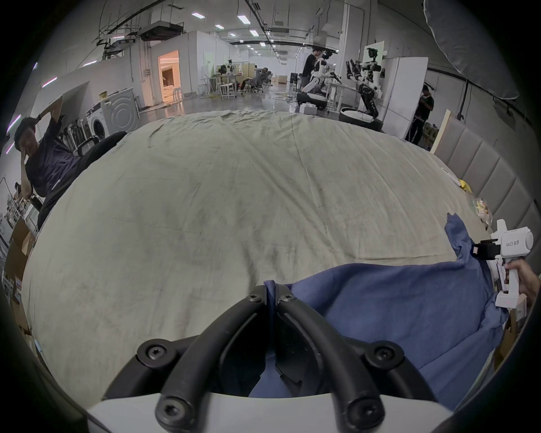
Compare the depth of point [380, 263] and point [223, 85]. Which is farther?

point [223, 85]

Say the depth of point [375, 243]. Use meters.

0.207

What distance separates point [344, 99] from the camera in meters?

3.346

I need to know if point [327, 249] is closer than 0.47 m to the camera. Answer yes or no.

Yes.

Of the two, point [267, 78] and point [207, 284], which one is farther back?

point [267, 78]

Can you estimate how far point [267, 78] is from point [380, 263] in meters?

6.797

